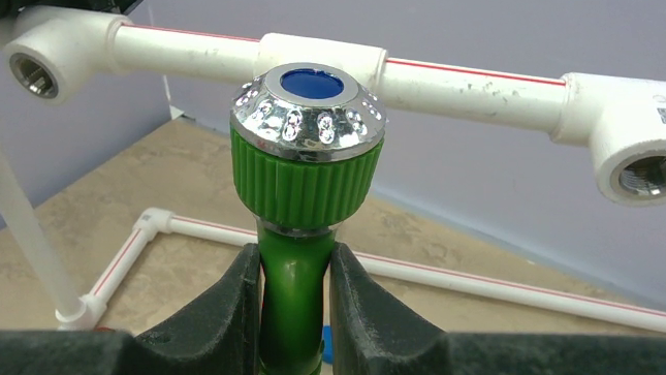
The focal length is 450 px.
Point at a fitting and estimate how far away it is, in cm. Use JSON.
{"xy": [57, 54], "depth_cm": 23.2}
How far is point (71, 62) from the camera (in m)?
0.24
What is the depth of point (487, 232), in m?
0.68
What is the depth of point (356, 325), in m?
0.08
